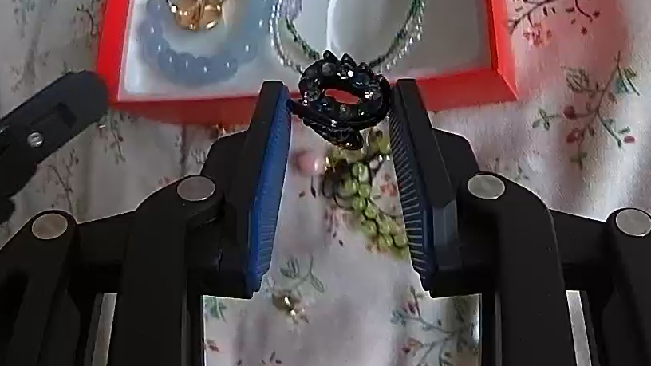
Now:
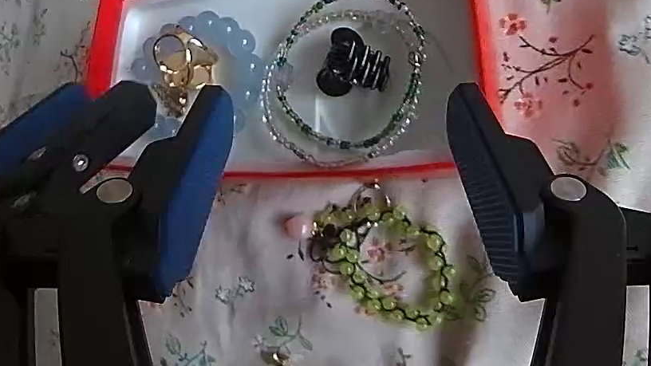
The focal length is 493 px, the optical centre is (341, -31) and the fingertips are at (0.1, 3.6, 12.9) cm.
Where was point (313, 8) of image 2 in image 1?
out of view
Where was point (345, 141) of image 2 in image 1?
[350, 62]
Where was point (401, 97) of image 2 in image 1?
[405, 17]
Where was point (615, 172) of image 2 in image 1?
[625, 98]
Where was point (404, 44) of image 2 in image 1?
out of view
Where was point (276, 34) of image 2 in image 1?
out of view
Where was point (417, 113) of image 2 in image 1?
[421, 34]
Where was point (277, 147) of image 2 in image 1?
[284, 70]
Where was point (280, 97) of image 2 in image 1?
[289, 25]
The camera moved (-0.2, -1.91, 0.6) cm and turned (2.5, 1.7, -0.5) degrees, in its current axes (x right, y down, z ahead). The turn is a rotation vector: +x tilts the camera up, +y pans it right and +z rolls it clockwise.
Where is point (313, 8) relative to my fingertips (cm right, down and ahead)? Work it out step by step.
Match in image 1: out of view, so can't triangulate
Estimated depth ≈ 19.1 cm
Right of the camera = (x − centre x) × depth / focal length = (313 − 341) × 19.1 / 493 = -1.1 cm
Down from the camera = (y − centre y) × depth / focal length = (8 − (-31)) × 19.1 / 493 = 1.5 cm
From the fingertips = (right, down, depth) − fingertips = (-1.1, 1.5, 19.1) − (0.1, 3.6, 12.9) = (-1.2, -2.1, 6.2) cm
Would closing now pinch that exact spot? no
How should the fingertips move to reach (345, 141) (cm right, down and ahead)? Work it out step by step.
Match in image 1: (350, 62)
Lens distortion: too large to triangulate
Estimated depth ≈ 16.7 cm
Right of the camera ≈ 0.1 cm
Down from the camera ≈ 6.1 cm
From the fingertips = (right, down, depth) − fingertips = (0.1, 6.1, 16.7) − (0.1, 3.6, 12.9) = (0.0, 2.5, 3.8) cm
Would closing now pinch that exact spot? no
